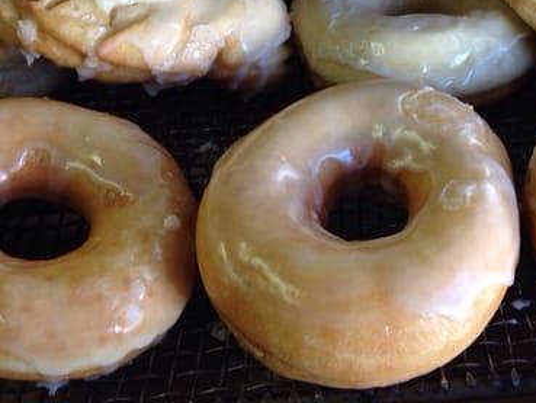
Operator: How far should the jaws open to grab the ring donut seen at [371, 278]?
[A] 6 cm [B] 9 cm
Robot: B
Operator: Guess how far the ring donut seen at [371, 278] is from the lens.
[A] 56 cm [B] 94 cm [C] 158 cm [D] 33 cm
Robot: D
